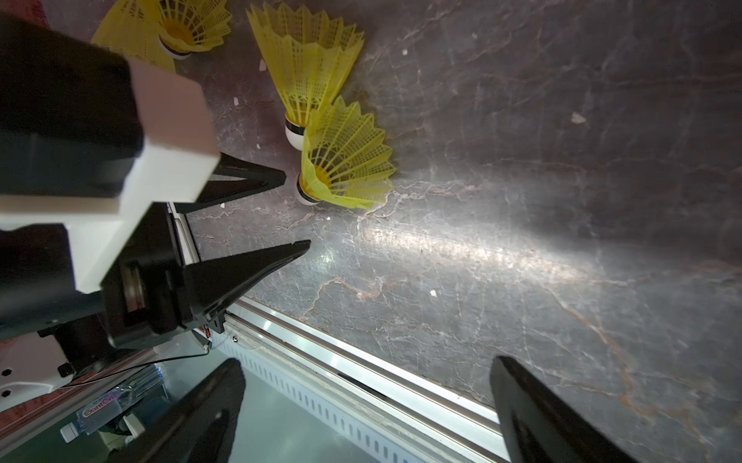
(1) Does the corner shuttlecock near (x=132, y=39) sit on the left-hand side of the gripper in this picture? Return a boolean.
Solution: True
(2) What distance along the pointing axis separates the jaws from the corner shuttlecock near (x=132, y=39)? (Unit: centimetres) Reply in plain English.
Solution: The remaining forward travel before the fingers are even with the corner shuttlecock near (x=132, y=39) is 21.8 cm.
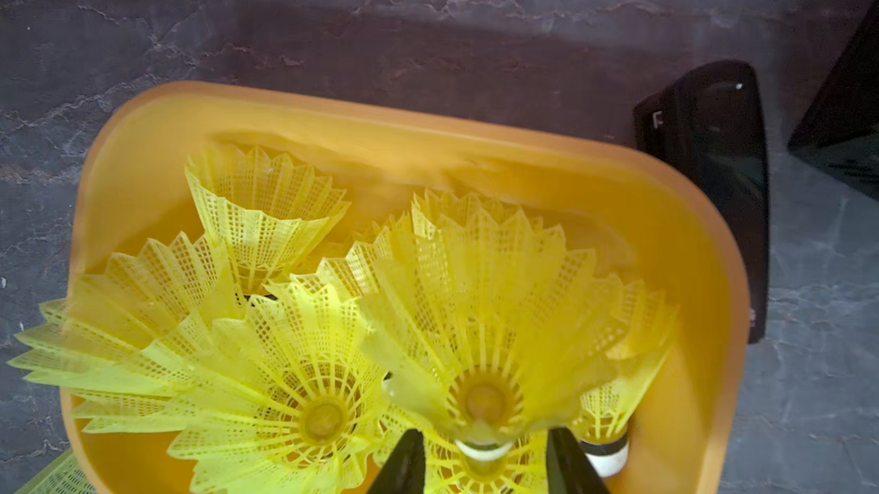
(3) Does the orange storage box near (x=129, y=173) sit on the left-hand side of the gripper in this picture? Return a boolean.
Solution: True
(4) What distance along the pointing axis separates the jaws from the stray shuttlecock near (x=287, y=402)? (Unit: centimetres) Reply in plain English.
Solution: The remaining forward travel before the fingers are even with the stray shuttlecock near (x=287, y=402) is 2.9 cm.
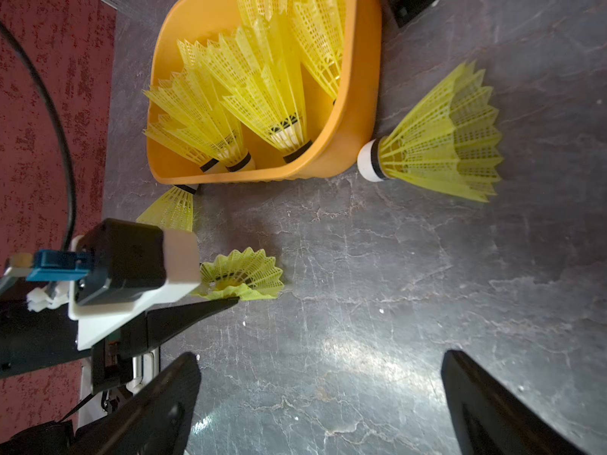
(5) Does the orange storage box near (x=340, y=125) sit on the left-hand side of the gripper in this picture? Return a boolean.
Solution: False
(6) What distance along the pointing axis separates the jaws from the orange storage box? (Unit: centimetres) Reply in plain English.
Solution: The remaining forward travel before the fingers are even with the orange storage box is 8.6 cm.
